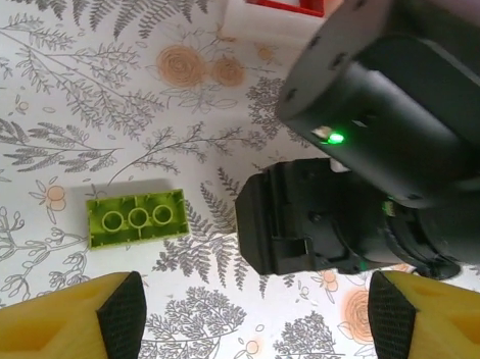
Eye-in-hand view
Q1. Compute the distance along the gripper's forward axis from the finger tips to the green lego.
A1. 15.1 cm

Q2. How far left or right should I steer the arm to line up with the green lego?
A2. left 6.6 cm

